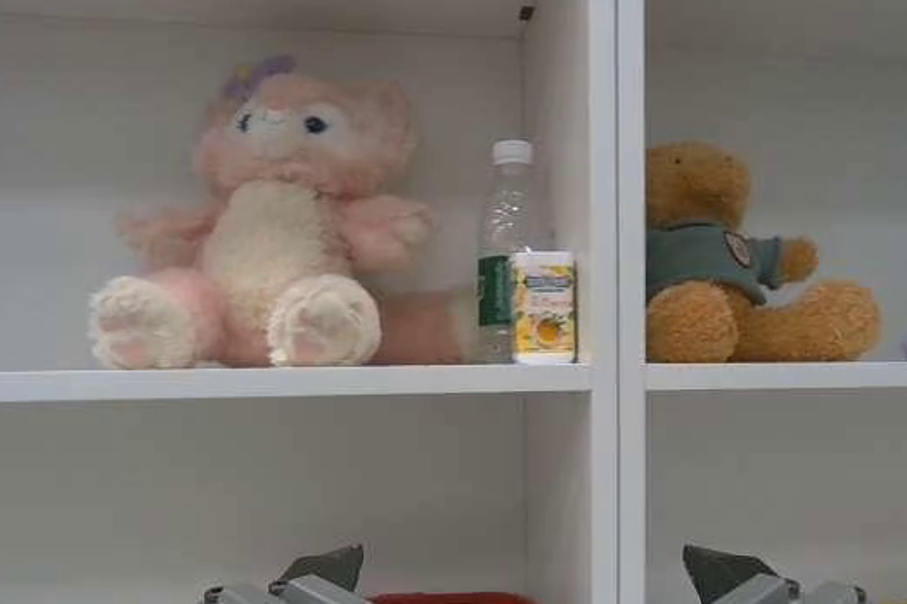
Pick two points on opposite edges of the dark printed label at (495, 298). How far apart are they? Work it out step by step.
True size ≈ 5.3 cm
Opposite edges: (495, 257), (495, 324)
Size in pixels = 324 − 257 = 67 px
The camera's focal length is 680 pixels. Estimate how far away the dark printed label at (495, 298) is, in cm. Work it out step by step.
Depth = focal length × true size ÷ size in pixels = 680 × 5.3 ÷ 67 = 53.8 cm
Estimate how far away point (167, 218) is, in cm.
54.0
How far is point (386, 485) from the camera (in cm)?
67.8
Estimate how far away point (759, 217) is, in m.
0.718
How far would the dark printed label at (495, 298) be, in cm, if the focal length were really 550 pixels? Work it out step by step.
Depth = focal length × true size ÷ size in pixels = 550 × 5.3 ÷ 67 = 43.5 cm
